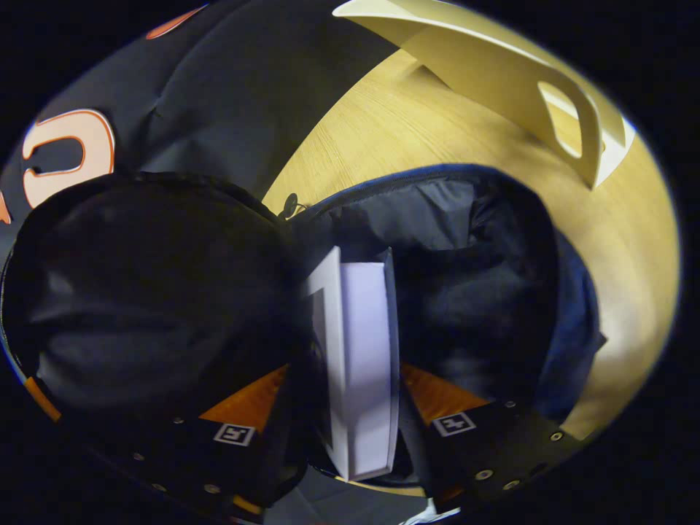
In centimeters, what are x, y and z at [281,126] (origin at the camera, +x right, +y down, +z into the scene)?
(-11.4, -27.8, 33.7)

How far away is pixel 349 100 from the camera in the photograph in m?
0.324

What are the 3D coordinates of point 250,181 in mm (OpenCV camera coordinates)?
(-183, -176, 385)

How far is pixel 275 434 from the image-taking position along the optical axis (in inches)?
2.44

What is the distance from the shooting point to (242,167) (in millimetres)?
352

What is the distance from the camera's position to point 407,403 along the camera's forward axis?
0.082 metres

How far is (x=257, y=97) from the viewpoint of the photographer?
10.64 inches

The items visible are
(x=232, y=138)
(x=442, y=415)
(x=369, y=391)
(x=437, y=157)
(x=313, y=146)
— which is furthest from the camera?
(x=313, y=146)

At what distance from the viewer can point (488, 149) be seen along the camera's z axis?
0.169 metres

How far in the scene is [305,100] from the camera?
1.056ft

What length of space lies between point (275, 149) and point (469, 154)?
1.089 feet

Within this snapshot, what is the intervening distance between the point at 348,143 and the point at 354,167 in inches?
2.26

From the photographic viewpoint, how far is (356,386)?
0.285 ft

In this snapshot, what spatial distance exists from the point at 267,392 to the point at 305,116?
0.461 m

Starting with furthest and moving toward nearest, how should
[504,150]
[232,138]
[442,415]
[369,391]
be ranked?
[232,138]
[504,150]
[369,391]
[442,415]

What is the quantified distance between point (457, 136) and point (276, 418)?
29.4 cm

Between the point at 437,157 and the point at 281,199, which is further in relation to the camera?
the point at 281,199

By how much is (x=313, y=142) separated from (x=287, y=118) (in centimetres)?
7.4

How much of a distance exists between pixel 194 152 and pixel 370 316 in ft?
1.310

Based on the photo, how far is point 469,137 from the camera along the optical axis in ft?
0.598

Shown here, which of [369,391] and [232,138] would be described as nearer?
[369,391]

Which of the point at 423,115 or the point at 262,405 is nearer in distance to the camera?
the point at 262,405

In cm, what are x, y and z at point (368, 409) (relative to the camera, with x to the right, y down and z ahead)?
(1.0, 7.4, 8.4)
